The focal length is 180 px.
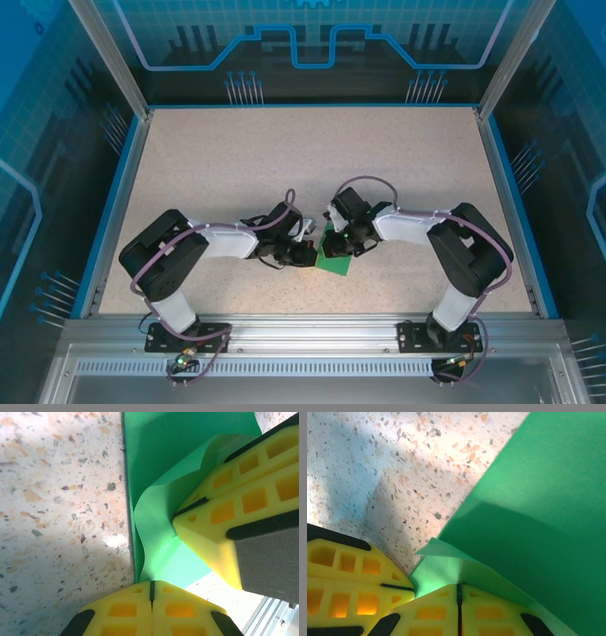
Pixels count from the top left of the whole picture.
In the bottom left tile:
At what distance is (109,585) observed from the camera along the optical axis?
0.079 meters

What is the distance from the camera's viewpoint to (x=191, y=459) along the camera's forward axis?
0.286ft

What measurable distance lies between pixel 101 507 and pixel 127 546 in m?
0.021

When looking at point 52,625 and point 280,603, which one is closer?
point 52,625

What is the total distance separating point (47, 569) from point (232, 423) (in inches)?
4.90

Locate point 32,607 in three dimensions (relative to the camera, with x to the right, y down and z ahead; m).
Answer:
(-0.040, 0.029, 0.062)

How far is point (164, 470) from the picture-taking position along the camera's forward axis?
0.280 ft

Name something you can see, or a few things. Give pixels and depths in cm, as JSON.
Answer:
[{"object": "bench", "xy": [56, 505], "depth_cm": 6.1}]

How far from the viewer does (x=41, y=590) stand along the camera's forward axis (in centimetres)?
6.3

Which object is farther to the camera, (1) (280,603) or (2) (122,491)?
(1) (280,603)

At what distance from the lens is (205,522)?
0.234 feet

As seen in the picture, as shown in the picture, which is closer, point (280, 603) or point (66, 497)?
point (66, 497)

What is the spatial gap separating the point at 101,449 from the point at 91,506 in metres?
0.022

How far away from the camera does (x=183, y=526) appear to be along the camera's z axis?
0.268ft

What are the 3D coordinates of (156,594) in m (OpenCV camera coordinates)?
(0.003, 0.029, 0.073)

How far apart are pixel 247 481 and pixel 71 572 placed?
7.5cm

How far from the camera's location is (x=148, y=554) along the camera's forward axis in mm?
88

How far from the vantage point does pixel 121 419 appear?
69 millimetres
